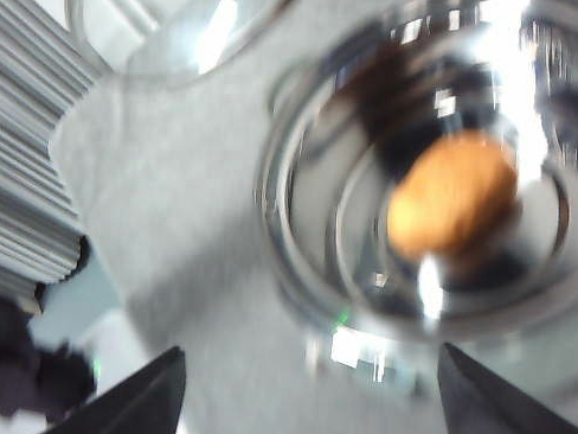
1. The point at x=378, y=108 is how far from the camera?
1) 401 mm 2) 1287 mm 3) 872 mm 4) 591 mm
1)
2. how far is the point at x=32, y=244 from the point at x=127, y=345 in real life
1) 1219 mm 2) 2369 mm
1)
3. How far is the point at x=127, y=297 away from the point at x=545, y=158?
1) 406 mm 2) 191 mm 3) 90 mm 4) 863 mm
1)
4. What is the true 3D distance from the point at x=483, y=353 to the point at x=193, y=313?
1) 37 mm 2) 154 mm 3) 314 mm 4) 76 mm
3)
5. Which of these is closer to the viewer: the point at x=127, y=297 or the point at x=545, y=158?
1) the point at x=545, y=158 2) the point at x=127, y=297
1)
6. I want to know how far the point at x=193, y=313 is from the camera.
1) 866 mm 2) 504 mm
2)
7. Estimate the distance between the camera and the point at x=127, y=345.
1) 523 mm 2) 311 mm 3) 878 mm
1)
